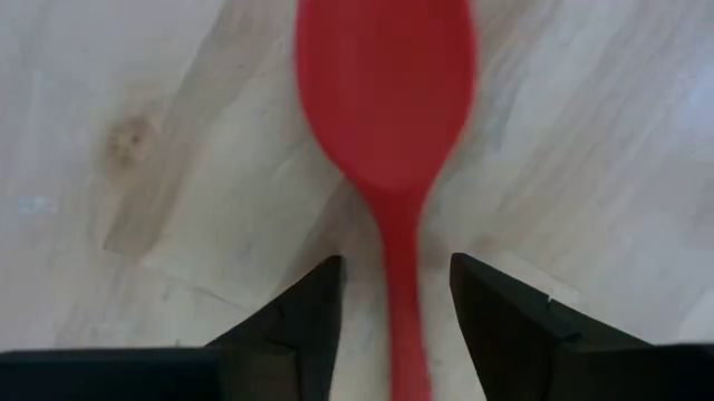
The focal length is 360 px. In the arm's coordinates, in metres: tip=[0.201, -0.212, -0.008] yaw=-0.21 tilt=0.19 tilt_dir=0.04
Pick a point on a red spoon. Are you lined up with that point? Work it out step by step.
Red spoon: pixel (387, 55)
Spot straight below the gripper: (393, 267)
Error right in the picture: about -0.003 m
Error up in the picture: about 0.060 m
Picture right, in the arm's axes = (cos(yaw), sin(yaw)) = (cos(-0.21), sin(-0.21)) = (0.978, -0.208)
Picture up, in the arm's axes = (-sin(yaw), cos(yaw)) = (0.208, 0.978)
Move = error right * picture right + error up * picture up = -0.003 * (0.978, -0.208) + 0.060 * (0.208, 0.978) = (0.010, 0.059) m
Goal = tip + move = (0.201, -0.212) + (0.010, 0.059) = (0.211, -0.153) m
Length of the move = sqrt(0.010^2 + 0.059^2) = 0.060 m
Lined up (within 0.02 m)? 0.060 >= 0.02, so no
